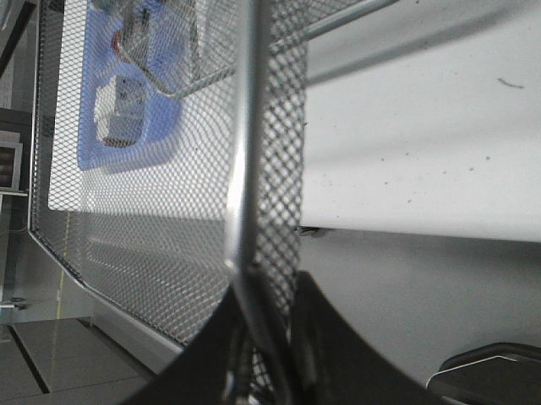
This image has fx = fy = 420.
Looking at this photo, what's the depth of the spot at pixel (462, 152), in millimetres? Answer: 180 mm
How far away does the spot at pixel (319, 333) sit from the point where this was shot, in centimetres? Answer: 8.0 cm
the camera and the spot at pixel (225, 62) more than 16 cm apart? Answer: yes
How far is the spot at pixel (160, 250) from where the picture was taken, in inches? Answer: 9.0 in
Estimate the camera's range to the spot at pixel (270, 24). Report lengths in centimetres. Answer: 7.2 cm
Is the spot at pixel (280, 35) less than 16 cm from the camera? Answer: yes
